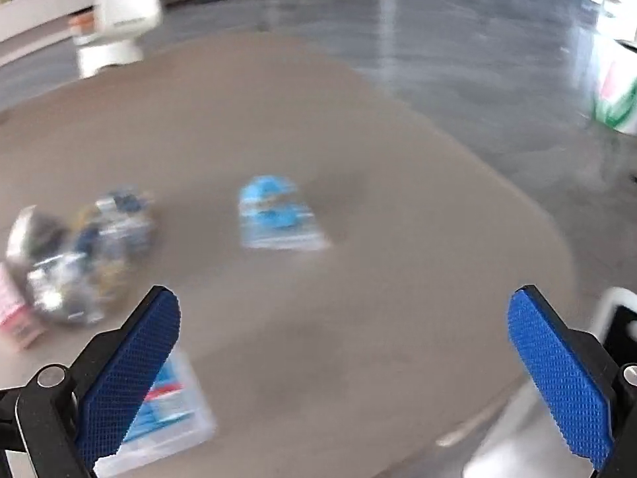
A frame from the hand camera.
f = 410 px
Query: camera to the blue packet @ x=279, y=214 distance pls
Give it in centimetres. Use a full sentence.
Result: Measured from the camera, the blue packet @ x=279, y=214 is 28.8 centimetres away.
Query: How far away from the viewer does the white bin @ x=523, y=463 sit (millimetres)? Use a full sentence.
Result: The camera is separated from the white bin @ x=523, y=463 by 343 millimetres.
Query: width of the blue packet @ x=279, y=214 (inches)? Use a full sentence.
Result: The real-world width of the blue packet @ x=279, y=214 is close to 2.2 inches.
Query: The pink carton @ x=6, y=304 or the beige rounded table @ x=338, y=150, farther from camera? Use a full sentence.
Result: Checking the pink carton @ x=6, y=304 against the beige rounded table @ x=338, y=150, the farther from the camera turns out to be the beige rounded table.
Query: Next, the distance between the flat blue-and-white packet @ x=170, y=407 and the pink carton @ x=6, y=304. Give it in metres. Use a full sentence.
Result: The distance from the flat blue-and-white packet @ x=170, y=407 to the pink carton @ x=6, y=304 is 0.141 metres.
